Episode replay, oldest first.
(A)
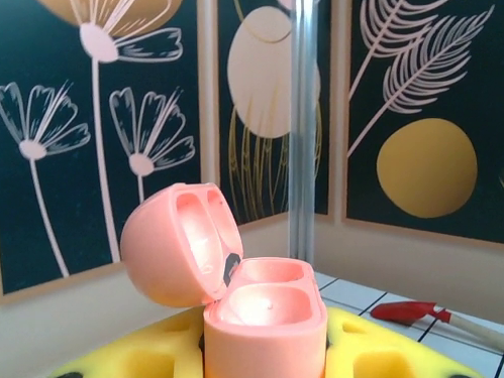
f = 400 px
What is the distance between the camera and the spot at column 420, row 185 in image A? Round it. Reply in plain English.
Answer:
Roughly 29 in.
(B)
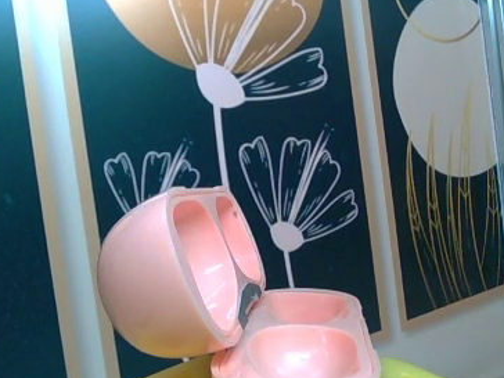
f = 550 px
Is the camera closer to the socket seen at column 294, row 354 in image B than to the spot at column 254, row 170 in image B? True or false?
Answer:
True
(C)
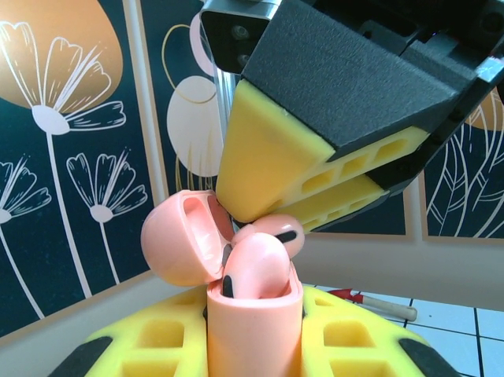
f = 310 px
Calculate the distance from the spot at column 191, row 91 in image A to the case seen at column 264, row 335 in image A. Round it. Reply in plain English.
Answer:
I get 24 in.
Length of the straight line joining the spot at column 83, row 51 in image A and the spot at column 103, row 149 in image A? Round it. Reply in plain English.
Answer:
roughly 5 in
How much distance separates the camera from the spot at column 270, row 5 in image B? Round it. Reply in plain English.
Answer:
Close to 23 in.
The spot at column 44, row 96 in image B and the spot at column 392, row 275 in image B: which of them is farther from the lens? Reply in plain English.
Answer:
the spot at column 392, row 275 in image B
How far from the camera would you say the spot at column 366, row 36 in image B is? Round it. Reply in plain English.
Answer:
About 26 in.
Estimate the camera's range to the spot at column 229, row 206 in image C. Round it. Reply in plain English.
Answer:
Maybe 4 in.
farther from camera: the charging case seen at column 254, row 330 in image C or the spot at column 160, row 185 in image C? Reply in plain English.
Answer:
Probably the spot at column 160, row 185 in image C.
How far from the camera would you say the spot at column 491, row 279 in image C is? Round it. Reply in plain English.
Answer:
Close to 23 in.
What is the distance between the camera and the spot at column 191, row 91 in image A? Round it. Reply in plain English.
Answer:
I'd say 25 in.
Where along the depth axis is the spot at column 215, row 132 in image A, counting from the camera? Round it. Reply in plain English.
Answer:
It's 27 in away.
